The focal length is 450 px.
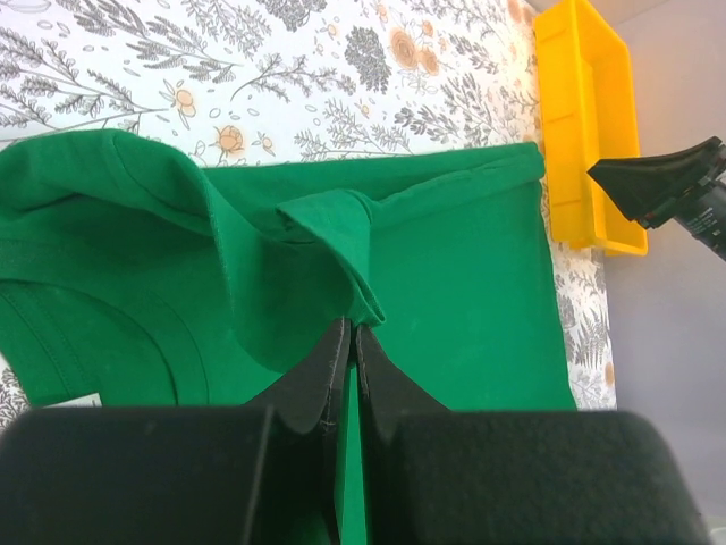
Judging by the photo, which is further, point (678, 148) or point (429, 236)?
point (678, 148)

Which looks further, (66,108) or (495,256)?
(495,256)

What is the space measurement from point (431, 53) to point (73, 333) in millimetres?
436

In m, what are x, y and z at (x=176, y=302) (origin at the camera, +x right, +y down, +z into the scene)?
(-0.107, 0.016, 0.268)

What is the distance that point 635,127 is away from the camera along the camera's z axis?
29.85 inches

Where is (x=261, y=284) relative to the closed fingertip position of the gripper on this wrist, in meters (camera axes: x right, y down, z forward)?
(-0.042, -0.014, 0.061)

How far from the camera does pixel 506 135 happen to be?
575mm

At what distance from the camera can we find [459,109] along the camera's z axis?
0.508 m

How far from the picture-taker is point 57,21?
0.244 metres

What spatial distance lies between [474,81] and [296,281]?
43.5 cm

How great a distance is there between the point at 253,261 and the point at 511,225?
1.402 ft

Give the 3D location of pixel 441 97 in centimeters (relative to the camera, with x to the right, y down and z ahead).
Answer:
(9.6, -19.7, 48.6)

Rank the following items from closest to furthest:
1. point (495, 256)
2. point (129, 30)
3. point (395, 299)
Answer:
point (129, 30), point (395, 299), point (495, 256)

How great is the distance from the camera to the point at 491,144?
21.56 inches

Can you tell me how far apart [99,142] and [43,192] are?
3.9 cm

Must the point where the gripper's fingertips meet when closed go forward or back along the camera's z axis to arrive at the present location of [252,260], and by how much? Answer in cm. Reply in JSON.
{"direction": "forward", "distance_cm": 6.0}

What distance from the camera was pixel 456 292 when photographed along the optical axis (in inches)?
18.38

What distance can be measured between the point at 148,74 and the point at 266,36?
0.104m

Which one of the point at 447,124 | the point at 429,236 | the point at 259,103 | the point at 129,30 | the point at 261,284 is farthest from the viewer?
the point at 447,124

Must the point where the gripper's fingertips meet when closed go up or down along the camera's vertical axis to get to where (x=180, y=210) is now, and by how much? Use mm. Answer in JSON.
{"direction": "up", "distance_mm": 55}

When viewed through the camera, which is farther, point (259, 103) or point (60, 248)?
point (259, 103)

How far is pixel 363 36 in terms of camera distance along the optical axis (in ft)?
1.347

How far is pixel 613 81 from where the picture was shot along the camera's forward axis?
0.780m

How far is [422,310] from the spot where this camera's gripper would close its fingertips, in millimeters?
285

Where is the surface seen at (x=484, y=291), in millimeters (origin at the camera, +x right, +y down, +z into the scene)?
(148, 16, 503)

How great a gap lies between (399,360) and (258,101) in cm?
24.4

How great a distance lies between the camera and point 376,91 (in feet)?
1.360
